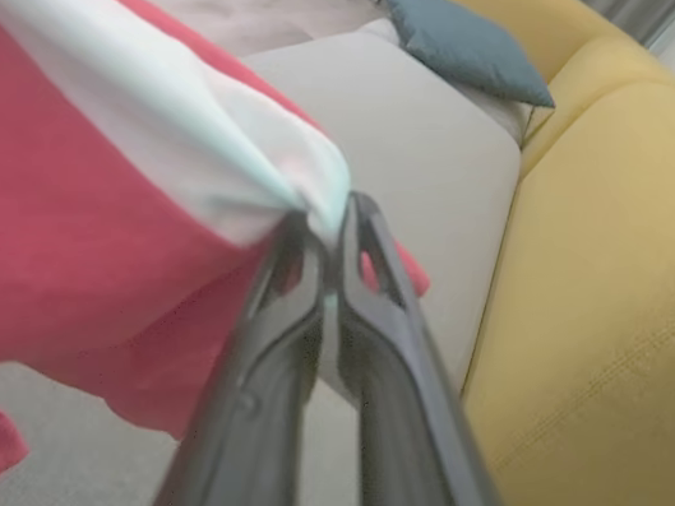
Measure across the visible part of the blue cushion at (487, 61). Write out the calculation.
Real span ≈ 59.2 cm
Edges: (379, 0), (553, 99)
Span in pixels = √((553 - 379)² + (99 - 0)²) = 200 px
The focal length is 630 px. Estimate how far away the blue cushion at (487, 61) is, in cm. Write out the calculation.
Depth = focal length · real span / span in pixels = 630 · 59.2 / 200 = 186.5 cm
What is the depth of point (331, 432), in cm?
47.9
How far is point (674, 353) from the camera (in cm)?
51.6
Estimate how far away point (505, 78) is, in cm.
174.7
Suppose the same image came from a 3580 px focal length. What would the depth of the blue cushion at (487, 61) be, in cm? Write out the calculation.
Depth = focal length · real span / span in pixels = 3580 · 59.2 / 200 = 1059.7 cm
